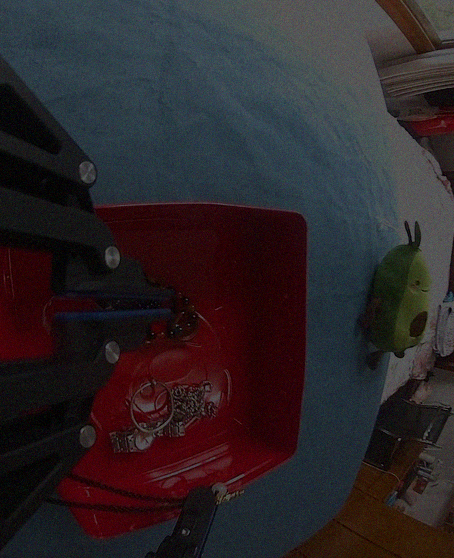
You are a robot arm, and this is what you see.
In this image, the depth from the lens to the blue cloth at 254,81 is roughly 0.257 meters.
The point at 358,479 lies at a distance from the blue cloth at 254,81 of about 2.460 meters.
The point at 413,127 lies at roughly 1.485 meters from the camera.
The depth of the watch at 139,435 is 0.204 meters.
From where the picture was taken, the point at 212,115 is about 0.233 meters away.
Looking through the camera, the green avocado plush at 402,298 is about 0.358 meters away.
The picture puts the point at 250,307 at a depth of 0.277 meters.
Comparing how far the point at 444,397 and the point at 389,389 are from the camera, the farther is the point at 444,397.
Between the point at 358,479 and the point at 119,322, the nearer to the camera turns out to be the point at 119,322.
